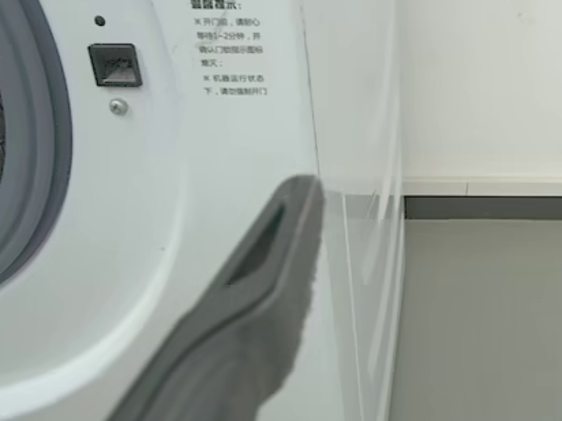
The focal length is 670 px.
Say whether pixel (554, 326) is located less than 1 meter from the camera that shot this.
Yes
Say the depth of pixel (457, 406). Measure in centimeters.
Approximately 74.3 centimeters
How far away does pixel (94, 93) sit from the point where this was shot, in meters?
Approximately 0.366 meters
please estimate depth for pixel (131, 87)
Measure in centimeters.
Approximately 35.5 centimeters
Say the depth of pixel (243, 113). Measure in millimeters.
Approximately 330 millimeters
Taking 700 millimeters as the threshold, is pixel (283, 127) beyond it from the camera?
No
